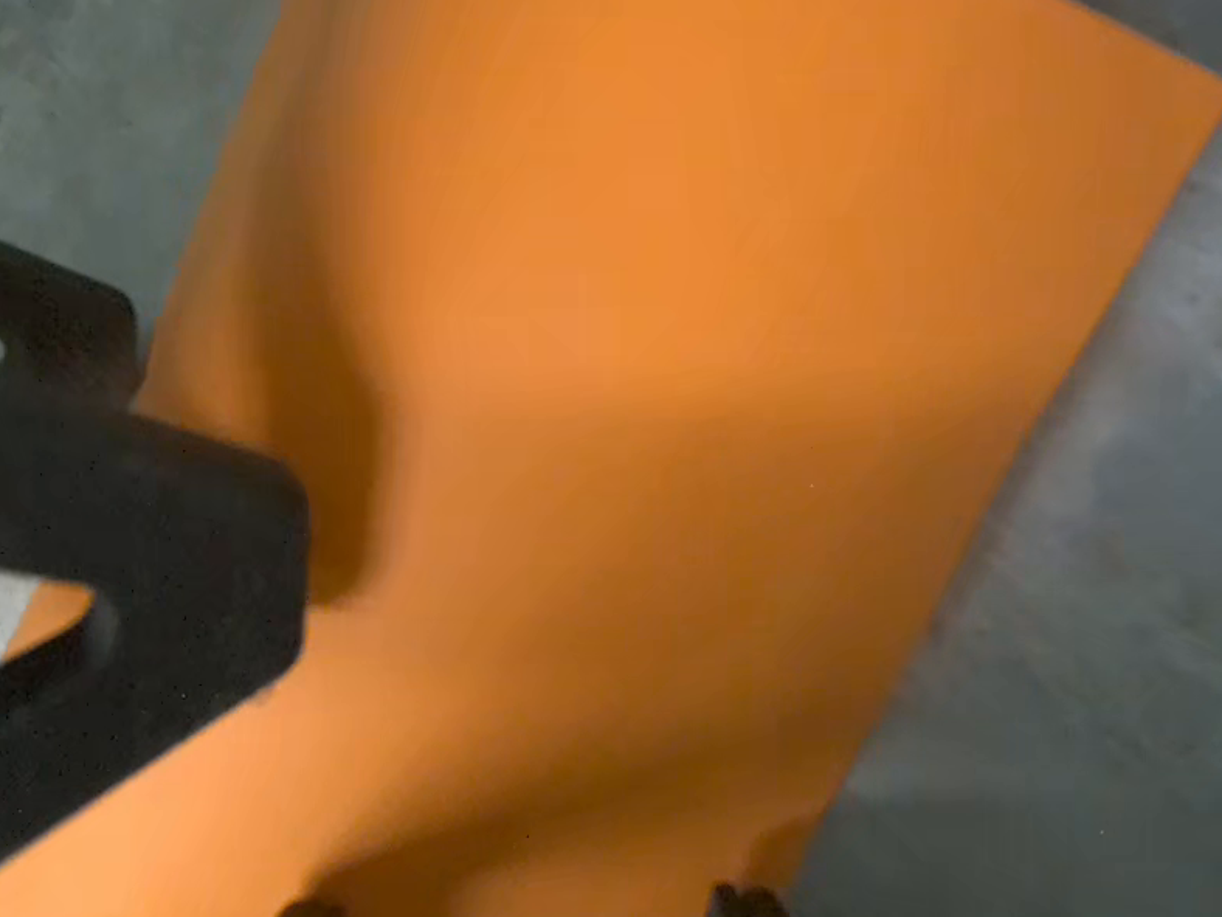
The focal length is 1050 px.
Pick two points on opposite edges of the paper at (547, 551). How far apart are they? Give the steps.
Actual size ~ 8.7 cm
Edges: (148, 381), (888, 696)
Apparent size = sqrt((888 - 148)**2 + (696 - 381)**2) = 804 px
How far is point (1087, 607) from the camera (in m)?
0.088
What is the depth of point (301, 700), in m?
0.110
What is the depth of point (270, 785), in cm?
11.0
